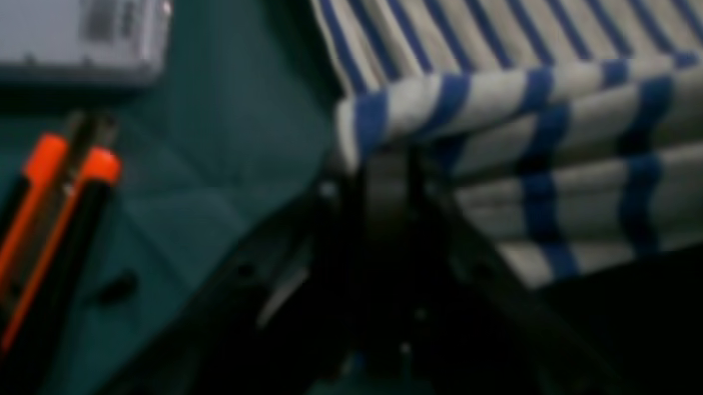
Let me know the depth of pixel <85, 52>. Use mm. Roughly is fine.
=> I'd say 227 mm.
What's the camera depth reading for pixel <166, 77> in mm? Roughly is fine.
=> Roughly 244 mm from the viewpoint.
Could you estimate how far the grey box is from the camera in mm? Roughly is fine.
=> Roughly 232 mm from the viewpoint.
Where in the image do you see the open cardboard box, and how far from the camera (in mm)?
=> I don't see the open cardboard box anywhere in the frame.
